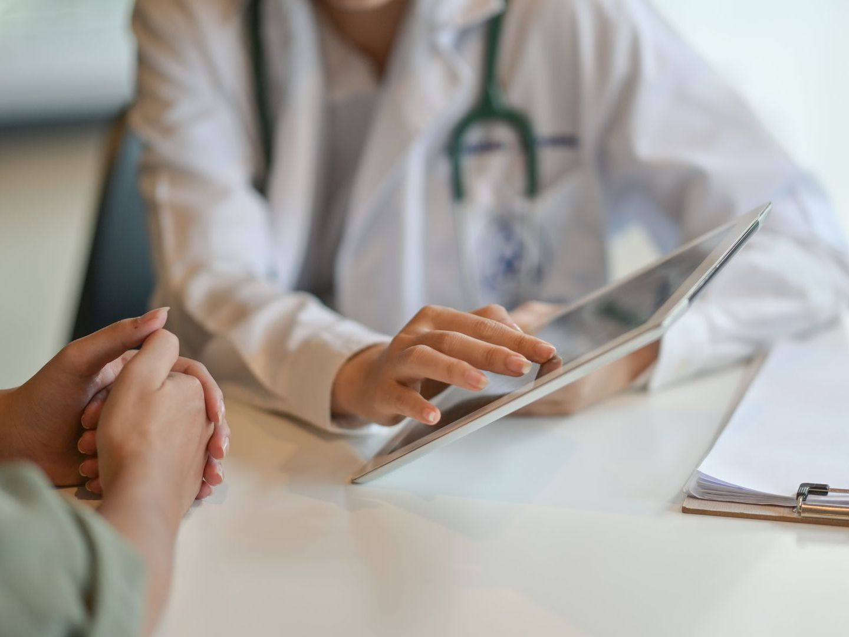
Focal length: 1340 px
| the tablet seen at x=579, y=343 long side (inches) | 11 |
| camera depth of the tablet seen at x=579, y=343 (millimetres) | 738 |
